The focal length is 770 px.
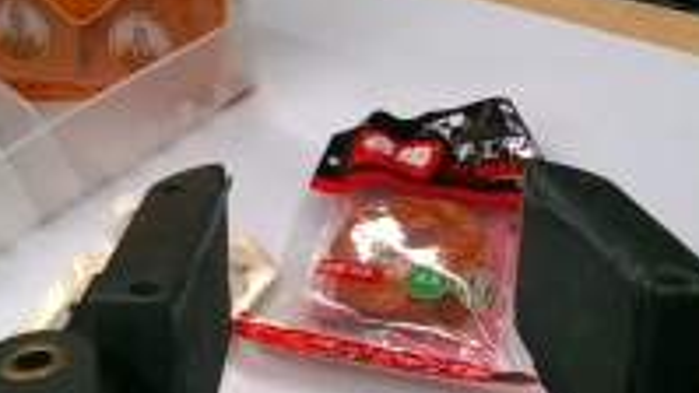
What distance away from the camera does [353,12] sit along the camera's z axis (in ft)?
1.71

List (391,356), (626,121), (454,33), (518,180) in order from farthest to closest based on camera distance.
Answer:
(454,33)
(626,121)
(518,180)
(391,356)

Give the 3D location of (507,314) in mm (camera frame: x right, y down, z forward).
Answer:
(58, 43, 288)

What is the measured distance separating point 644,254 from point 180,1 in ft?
1.25

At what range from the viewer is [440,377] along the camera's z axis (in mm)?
267

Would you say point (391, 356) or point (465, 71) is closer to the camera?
point (391, 356)

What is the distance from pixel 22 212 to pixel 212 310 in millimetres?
319

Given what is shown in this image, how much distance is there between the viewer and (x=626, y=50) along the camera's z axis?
0.43 m

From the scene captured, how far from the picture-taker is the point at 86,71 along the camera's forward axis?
0.43m

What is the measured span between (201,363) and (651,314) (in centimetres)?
4.5

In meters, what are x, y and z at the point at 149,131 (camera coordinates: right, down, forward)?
(-0.109, -0.035, 0.409)

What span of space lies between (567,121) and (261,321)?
19.0 cm

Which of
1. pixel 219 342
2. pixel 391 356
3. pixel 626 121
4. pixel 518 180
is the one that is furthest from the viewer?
pixel 626 121

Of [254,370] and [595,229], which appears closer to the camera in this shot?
[595,229]

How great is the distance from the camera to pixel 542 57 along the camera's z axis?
1.433 ft

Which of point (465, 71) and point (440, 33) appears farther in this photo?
point (440, 33)

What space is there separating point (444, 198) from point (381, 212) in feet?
0.09

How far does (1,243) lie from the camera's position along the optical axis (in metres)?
0.37

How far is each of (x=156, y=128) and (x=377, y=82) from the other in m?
0.13

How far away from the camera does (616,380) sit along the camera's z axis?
0.08 metres

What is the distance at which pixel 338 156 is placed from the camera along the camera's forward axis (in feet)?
1.18

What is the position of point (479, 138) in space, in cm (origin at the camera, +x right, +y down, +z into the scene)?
(5.9, -2.7, 35.4)

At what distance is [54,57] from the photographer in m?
0.42
